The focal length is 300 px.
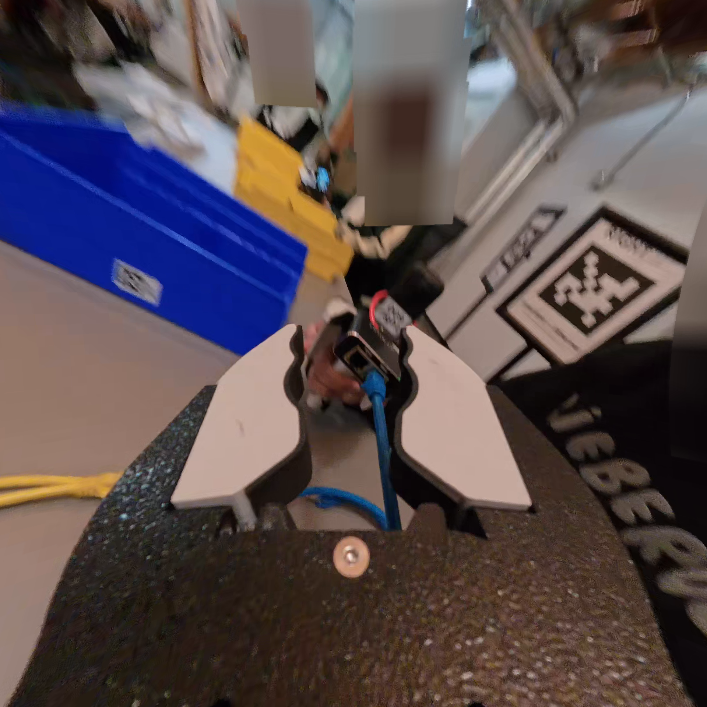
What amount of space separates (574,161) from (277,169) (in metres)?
3.229

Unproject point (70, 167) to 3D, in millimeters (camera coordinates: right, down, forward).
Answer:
(-326, -214, 342)

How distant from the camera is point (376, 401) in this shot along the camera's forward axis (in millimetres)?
186

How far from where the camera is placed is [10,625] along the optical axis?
141mm

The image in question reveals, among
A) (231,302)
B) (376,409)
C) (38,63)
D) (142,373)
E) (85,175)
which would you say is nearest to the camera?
(376,409)

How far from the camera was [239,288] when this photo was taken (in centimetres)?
30.2

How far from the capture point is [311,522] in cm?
26.2

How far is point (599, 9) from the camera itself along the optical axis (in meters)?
2.422

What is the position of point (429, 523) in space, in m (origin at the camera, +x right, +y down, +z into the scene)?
(0.014, 0.032, 0.057)

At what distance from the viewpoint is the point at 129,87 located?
2.928 ft

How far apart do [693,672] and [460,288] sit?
3715 millimetres

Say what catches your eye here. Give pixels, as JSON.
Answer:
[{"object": "blue cord", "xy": [380, 432]}]

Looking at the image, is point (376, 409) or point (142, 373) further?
point (142, 373)

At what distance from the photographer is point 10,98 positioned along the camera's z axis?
0.438 m

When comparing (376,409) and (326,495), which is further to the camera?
(326,495)

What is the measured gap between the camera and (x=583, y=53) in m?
2.816

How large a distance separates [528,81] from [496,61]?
858 mm

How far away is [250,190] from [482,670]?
0.680 meters
